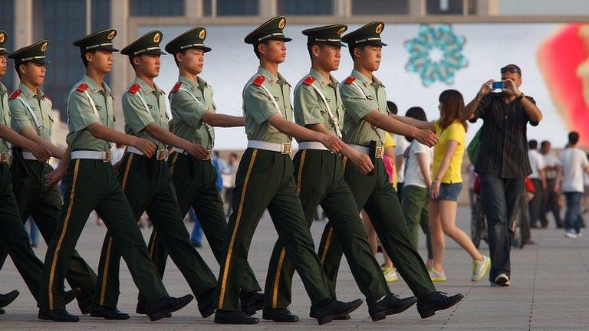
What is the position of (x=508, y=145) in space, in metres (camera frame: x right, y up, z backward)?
(1.79, 0.17, -23.27)

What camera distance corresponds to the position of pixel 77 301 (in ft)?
61.4

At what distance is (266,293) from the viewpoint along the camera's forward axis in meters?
17.5

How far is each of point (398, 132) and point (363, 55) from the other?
4.06ft

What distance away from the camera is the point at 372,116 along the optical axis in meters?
17.5

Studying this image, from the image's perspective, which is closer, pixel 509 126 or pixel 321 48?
pixel 321 48

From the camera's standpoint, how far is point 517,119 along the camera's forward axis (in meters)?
23.3

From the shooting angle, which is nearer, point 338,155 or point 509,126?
point 338,155

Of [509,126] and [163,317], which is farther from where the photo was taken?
[509,126]

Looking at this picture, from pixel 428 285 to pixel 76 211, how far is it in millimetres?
2279

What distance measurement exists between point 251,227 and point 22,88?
275cm

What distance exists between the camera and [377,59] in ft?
60.0

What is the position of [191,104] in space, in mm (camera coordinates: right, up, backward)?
(-680, 402, -18281)

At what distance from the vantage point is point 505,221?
23172mm

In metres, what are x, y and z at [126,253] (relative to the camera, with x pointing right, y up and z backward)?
(-1.06, -0.55, -17.47)

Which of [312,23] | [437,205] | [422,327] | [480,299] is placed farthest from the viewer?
[312,23]

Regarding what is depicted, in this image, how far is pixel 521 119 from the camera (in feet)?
76.4

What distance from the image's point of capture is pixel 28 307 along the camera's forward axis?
64.4ft

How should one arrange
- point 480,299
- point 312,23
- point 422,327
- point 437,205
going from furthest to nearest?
point 312,23 > point 437,205 > point 480,299 > point 422,327

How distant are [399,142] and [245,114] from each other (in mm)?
11086

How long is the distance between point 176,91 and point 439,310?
231 cm

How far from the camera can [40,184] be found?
18.8 metres

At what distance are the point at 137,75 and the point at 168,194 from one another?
922mm
